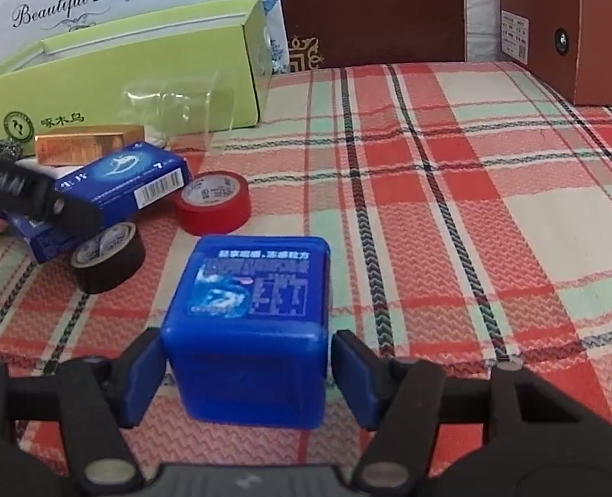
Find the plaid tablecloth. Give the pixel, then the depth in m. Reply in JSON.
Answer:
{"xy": [497, 226], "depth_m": 0.258}

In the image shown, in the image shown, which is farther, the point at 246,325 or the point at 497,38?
the point at 497,38

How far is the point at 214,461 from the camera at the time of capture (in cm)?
15.8

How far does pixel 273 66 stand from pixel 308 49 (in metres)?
0.04

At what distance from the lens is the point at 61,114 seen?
365 mm

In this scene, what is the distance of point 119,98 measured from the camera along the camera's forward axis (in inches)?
14.05

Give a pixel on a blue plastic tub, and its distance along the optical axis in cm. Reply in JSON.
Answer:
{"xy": [254, 320], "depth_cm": 11.9}

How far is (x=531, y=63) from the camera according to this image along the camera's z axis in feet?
1.39

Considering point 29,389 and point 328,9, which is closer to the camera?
point 29,389

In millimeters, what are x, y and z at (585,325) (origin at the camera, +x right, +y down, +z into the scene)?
(134, 37, 192)

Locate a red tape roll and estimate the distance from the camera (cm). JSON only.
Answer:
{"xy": [212, 202], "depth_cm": 27.0}

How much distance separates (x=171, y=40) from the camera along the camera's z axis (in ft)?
1.07

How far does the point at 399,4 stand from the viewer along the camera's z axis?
0.46m

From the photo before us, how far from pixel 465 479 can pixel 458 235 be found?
8.33 inches

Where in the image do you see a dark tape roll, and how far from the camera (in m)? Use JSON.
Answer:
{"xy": [107, 257], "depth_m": 0.232}

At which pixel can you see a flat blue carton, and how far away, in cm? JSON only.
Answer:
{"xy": [119, 181], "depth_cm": 25.6}

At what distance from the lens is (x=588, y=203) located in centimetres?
26.4

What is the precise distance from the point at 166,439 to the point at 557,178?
28.6 centimetres

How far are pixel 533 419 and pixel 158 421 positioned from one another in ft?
0.47

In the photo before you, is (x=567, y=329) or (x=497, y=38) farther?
(x=497, y=38)

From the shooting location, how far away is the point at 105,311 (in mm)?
225

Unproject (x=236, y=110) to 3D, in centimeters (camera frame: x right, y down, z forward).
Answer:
(-5.5, -11.3, 36.9)
